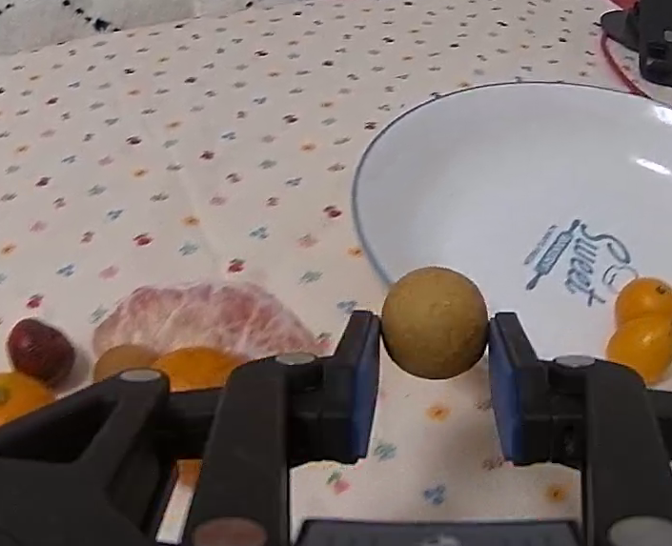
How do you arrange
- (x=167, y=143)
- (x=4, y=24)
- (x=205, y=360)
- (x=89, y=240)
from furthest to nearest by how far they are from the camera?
(x=4, y=24)
(x=167, y=143)
(x=89, y=240)
(x=205, y=360)

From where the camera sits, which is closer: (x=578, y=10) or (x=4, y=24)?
(x=578, y=10)

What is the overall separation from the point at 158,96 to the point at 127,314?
194mm

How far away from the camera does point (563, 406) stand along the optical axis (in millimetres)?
106

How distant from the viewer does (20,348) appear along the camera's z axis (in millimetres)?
236

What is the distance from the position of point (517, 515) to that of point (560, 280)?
0.111 m

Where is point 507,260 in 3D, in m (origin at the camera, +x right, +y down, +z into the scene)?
(0.072, -0.005, 0.296)

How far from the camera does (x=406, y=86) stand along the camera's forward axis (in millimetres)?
413

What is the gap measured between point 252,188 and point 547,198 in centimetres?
14.2

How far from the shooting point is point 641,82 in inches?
16.95

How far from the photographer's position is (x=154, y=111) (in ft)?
1.297

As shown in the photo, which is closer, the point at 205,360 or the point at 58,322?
the point at 205,360

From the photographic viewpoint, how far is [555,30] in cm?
48.9

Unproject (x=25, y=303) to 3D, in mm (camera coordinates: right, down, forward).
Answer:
(-132, 17, 281)

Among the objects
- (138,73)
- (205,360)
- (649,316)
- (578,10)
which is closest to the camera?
(205,360)

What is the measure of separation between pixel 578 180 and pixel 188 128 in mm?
210

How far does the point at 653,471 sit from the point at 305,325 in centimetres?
20.9

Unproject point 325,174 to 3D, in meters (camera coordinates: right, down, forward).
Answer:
(-0.005, -0.048, 0.347)

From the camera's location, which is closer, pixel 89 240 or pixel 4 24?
pixel 89 240

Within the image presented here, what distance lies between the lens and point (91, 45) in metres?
0.463

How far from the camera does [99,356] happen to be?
25.1 cm

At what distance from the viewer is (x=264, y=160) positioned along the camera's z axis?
0.360 m

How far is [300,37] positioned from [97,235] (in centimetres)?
22.9
